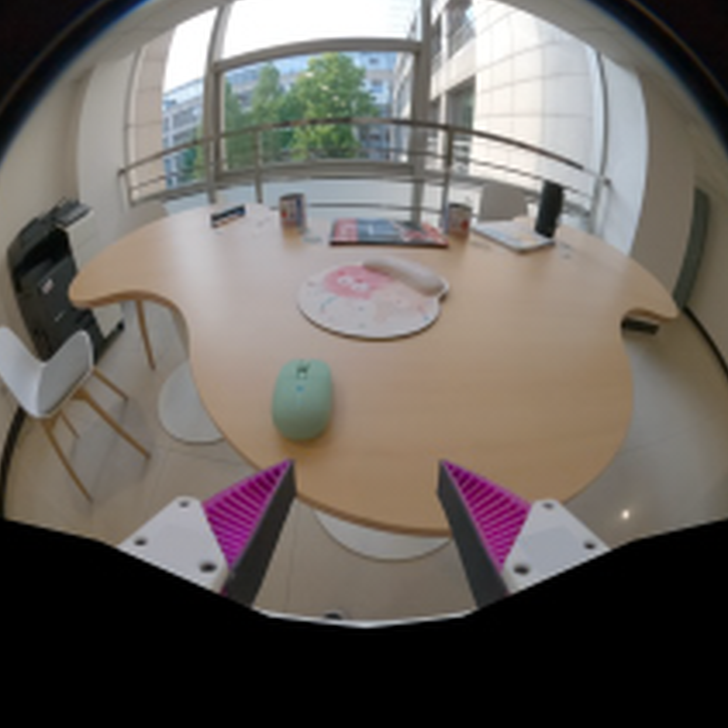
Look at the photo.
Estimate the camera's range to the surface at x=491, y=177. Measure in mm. 1749
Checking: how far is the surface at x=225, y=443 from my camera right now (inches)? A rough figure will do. 44
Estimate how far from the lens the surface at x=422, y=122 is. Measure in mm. 1456
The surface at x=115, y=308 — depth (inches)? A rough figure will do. 62
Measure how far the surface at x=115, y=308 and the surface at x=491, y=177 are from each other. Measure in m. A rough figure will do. 2.91
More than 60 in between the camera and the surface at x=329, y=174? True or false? true
